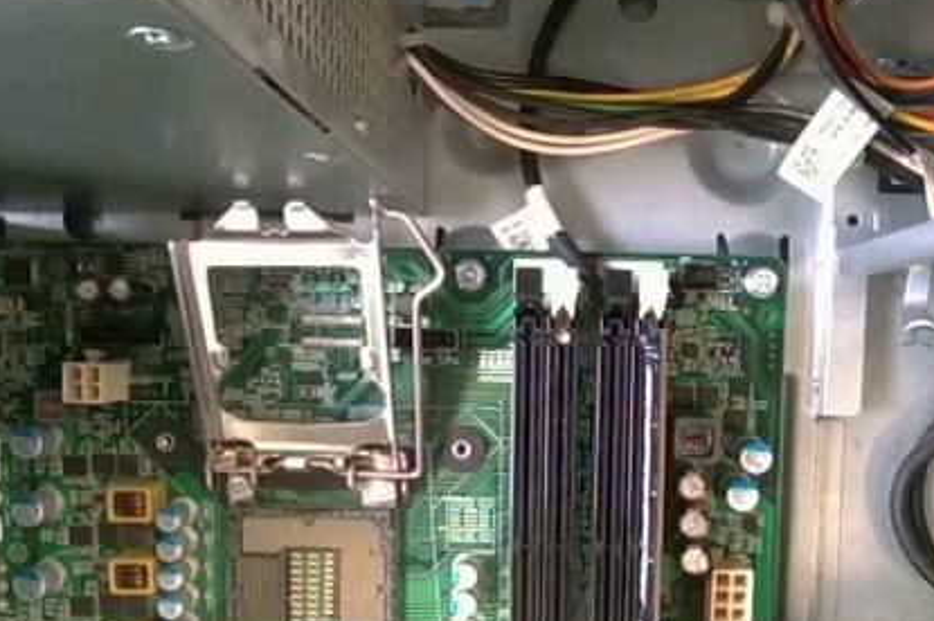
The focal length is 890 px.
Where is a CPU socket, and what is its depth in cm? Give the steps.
Position in the image: (311, 590)
Endpoints: (232, 588), (392, 592)
Size in the image = √((392 − 232)² + (592 − 588)²) = 160 px
Physical size ≈ 4.1 cm
Distance from the camera = focal length × physical size / size in the image = 890 × 4.1 / 160 = 22.8 cm
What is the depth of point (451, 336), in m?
0.213
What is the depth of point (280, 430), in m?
0.217
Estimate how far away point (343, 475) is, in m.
0.222
